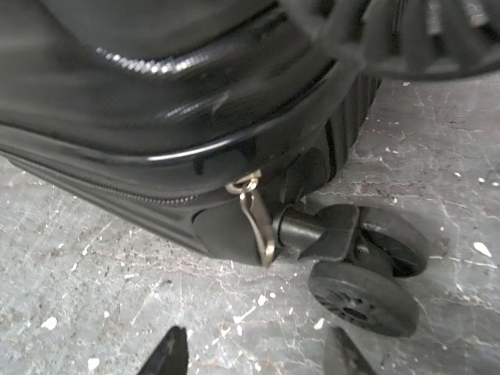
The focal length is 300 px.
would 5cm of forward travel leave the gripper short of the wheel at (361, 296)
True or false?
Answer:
false
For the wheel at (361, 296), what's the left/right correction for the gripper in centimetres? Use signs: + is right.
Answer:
+4.1
